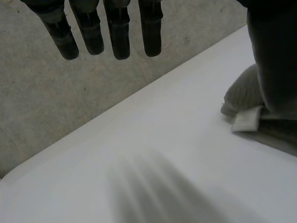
Under 100cm from the camera, the spot at pixel 187,31?
A: No
B: Yes
B
How far apart, point to point, are the spot at pixel 187,31 and the spot at pixel 123,68?
A: 7.6cm
B: 11.9cm
C: 28.5cm
D: 18.4cm
C
What's the range from the camera to the spot at pixel 242,196?
A: 52.5cm
B: 24.2cm
B
Which has the lower depth value, the spot at pixel 123,68 or the spot at pixel 245,11?
A: the spot at pixel 245,11
B: the spot at pixel 123,68
B
